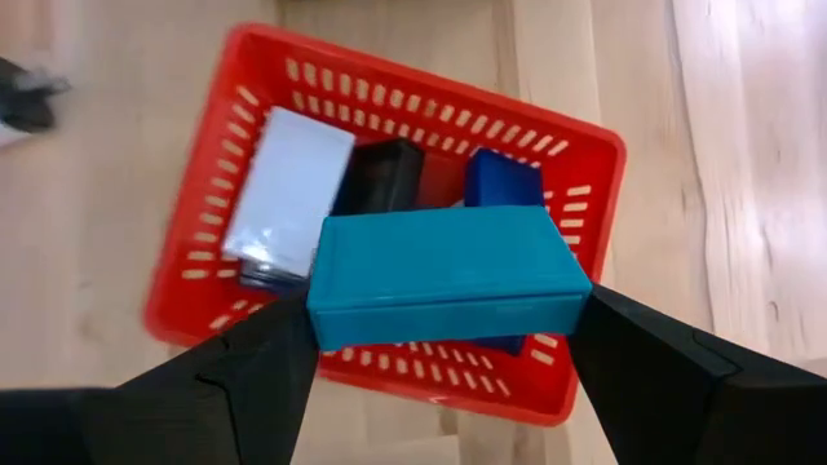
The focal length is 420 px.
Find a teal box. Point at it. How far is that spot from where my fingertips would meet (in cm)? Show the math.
Where the fingertips would meet: at (452, 300), depth ≈ 10.9 cm
Teal box: at (449, 273), depth ≈ 9.7 cm
Ahead = object depth − fingertip depth = 9.7 − 10.9 = -1.2 cm
Right of the fingertips ≈ -0.2 cm
Down from the fingertips ≈ -0.8 cm
Total distance = √(ahead² + right² + down²) = √((-1.2)² + (-0.2)² + (-0.8)²) = 1.5 cm
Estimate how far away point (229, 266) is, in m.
0.172
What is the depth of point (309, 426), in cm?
19.8
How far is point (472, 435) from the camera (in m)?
0.208
